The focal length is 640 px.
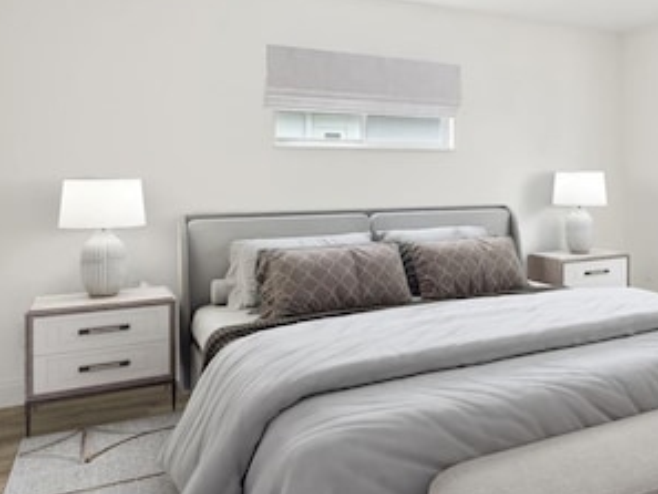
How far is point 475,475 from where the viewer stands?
1.71 m

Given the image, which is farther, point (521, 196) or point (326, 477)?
point (521, 196)

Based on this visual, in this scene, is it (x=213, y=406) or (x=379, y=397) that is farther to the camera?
(x=213, y=406)

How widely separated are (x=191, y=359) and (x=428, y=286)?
52.6 inches

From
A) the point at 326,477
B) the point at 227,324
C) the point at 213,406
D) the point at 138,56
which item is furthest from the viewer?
the point at 138,56

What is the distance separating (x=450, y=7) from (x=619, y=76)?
1.74 m

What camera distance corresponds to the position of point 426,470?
1.80 meters

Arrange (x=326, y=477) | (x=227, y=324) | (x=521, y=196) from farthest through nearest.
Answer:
1. (x=521, y=196)
2. (x=227, y=324)
3. (x=326, y=477)

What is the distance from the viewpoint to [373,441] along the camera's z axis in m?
1.78

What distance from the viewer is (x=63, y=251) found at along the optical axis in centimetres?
385

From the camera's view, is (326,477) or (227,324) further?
(227,324)

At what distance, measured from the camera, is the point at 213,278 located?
388 cm

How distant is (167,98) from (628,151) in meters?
3.67

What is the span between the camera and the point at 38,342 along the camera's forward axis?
331cm

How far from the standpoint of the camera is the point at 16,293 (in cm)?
380

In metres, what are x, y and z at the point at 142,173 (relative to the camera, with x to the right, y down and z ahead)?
(-1.03, -0.43, 3.91)

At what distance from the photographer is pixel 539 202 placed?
4.89m

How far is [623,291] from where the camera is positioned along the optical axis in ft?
10.0

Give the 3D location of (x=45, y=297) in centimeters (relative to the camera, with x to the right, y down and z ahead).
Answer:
(-143, 25, 368)

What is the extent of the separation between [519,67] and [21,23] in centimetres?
327

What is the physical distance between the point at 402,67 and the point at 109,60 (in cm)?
181

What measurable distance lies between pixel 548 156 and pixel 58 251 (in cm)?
344

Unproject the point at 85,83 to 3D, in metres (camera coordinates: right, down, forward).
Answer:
(-1.31, -0.92, 3.79)
